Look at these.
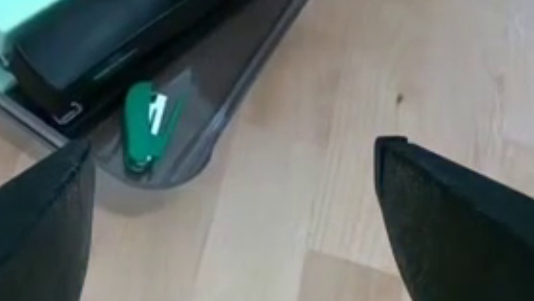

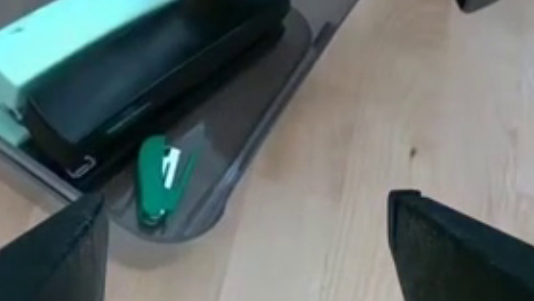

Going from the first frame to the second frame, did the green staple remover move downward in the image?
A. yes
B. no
A.
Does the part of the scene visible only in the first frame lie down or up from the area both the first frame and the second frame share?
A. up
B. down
B.
